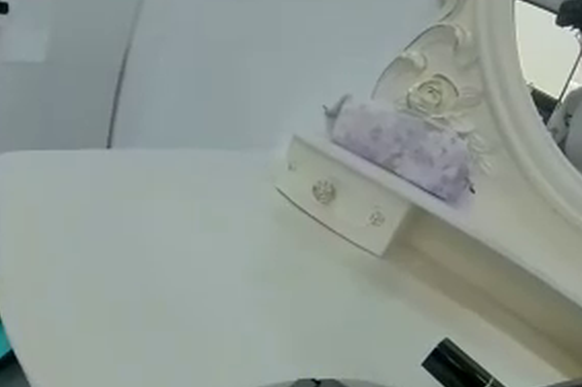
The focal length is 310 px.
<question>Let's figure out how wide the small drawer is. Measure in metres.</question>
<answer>0.065 m.</answer>
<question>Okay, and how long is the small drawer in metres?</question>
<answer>0.151 m.</answer>
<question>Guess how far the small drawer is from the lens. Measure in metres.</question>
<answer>0.342 m.</answer>
